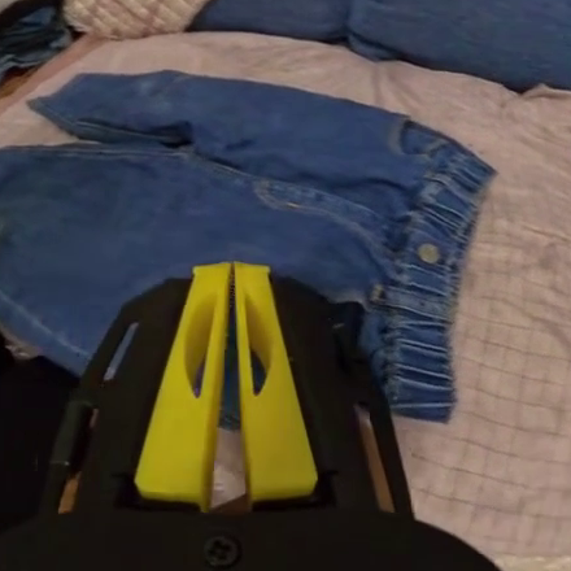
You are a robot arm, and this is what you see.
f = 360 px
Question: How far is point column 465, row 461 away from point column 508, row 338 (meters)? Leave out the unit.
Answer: 0.162

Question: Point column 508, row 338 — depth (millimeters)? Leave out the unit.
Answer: 407

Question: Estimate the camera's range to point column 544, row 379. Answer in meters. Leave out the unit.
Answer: 0.370

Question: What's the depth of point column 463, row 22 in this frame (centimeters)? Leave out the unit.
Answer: 70.9

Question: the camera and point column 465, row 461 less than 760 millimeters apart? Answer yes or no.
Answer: Yes.

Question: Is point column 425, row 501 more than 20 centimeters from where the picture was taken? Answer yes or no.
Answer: Yes.

